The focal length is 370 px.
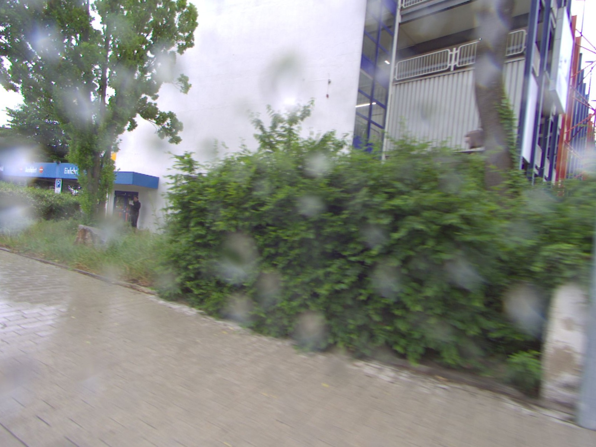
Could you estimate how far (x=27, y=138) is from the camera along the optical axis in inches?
1189

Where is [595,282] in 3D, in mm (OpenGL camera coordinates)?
(2661, -513, -3411)

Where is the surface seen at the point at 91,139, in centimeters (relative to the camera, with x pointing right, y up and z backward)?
(-644, 253, -1125)

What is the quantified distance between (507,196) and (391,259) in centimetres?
292

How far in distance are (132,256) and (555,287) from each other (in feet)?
22.1

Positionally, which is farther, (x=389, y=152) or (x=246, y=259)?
(x=246, y=259)

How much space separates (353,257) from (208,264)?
2.21 m

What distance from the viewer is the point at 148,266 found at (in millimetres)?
6576

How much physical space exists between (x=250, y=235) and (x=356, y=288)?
5.35 feet

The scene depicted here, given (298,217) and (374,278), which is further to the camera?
(298,217)

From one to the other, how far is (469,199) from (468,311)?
118cm

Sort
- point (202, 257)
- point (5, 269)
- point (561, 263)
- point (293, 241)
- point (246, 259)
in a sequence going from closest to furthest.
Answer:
point (561, 263), point (293, 241), point (246, 259), point (202, 257), point (5, 269)

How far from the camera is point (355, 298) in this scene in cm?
447

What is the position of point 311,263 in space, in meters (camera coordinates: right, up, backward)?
(0.17, -0.48, -4.64)

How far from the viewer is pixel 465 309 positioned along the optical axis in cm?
405

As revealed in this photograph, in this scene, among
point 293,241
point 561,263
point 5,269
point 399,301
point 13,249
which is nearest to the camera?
point 561,263

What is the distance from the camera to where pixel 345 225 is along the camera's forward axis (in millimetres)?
4448

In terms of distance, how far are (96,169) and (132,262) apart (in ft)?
19.4

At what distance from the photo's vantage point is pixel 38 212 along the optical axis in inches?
584

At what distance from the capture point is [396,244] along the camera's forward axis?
13.5ft

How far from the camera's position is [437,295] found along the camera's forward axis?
3952 mm

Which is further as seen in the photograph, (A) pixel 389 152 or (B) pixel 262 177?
(B) pixel 262 177

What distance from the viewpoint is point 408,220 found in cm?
399
